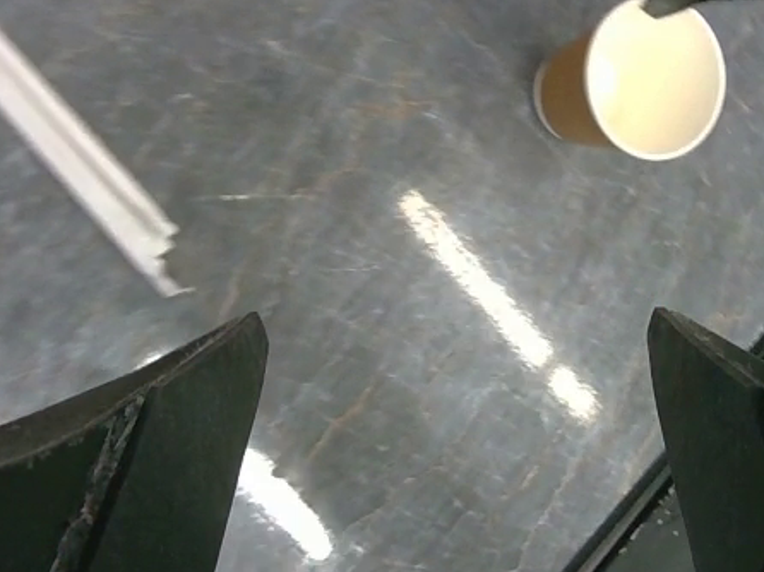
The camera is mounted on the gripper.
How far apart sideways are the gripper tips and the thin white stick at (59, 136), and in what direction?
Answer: 208 mm to the left.
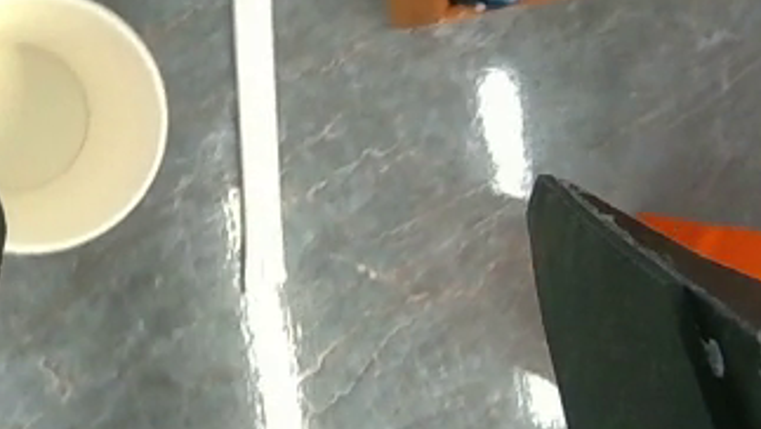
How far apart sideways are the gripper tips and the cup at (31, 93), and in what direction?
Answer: 80 mm to the left.
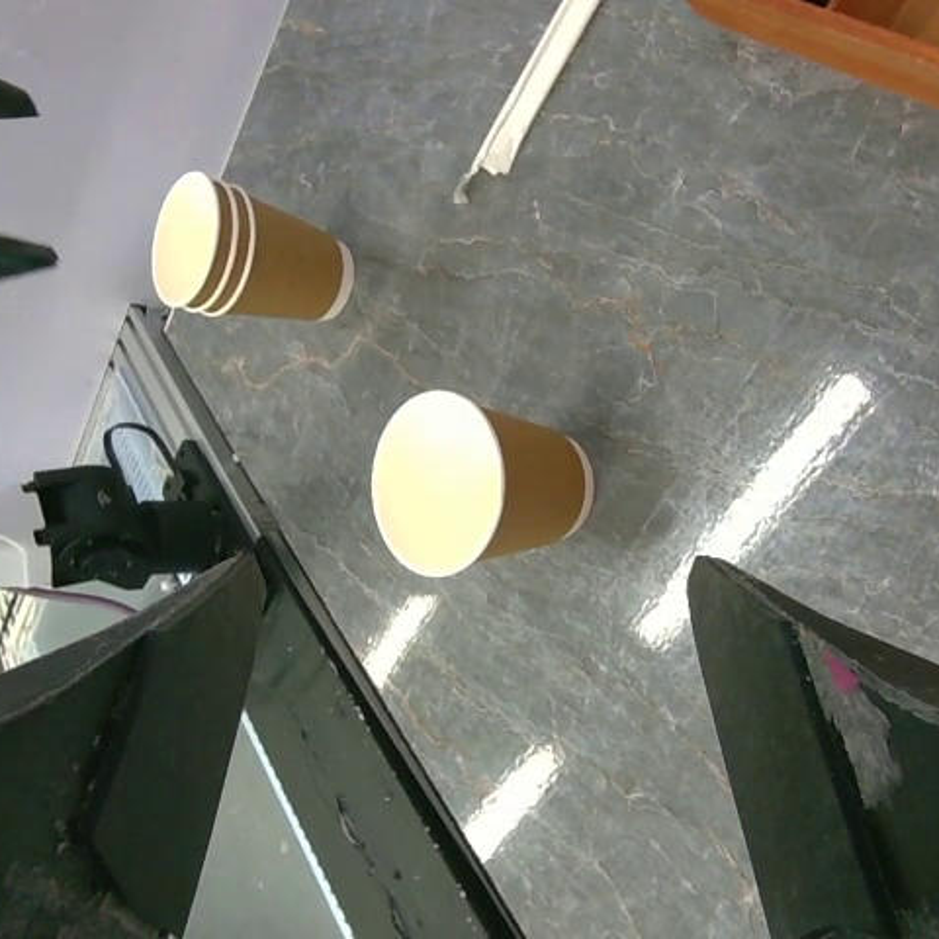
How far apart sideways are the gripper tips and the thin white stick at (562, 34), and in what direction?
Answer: 50 mm to the right.
